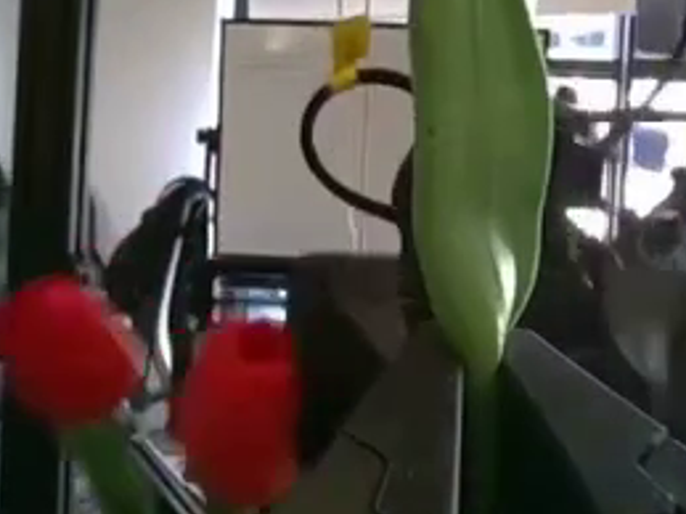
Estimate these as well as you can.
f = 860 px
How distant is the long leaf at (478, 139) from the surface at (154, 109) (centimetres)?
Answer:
306.2 cm.
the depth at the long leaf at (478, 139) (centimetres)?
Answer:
9.7 cm.
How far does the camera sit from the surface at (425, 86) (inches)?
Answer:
3.9 in.
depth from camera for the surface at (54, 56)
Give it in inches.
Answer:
19.8 in.
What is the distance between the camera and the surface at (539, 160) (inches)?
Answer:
3.8 in.
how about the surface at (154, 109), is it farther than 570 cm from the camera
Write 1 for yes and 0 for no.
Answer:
0
